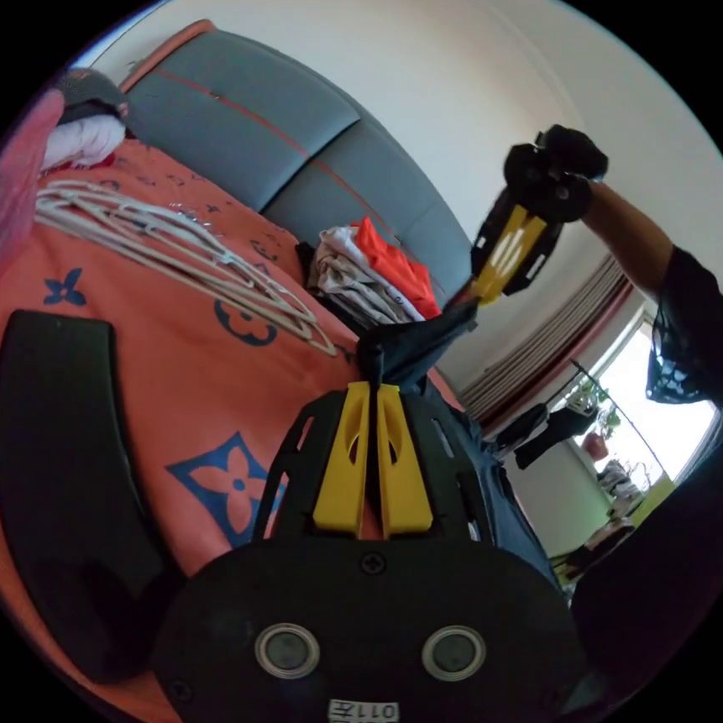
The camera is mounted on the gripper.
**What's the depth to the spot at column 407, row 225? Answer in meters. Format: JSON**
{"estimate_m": 1.399}

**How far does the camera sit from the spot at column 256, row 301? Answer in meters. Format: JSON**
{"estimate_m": 0.405}

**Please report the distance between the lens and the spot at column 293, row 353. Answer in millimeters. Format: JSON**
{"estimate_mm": 387}

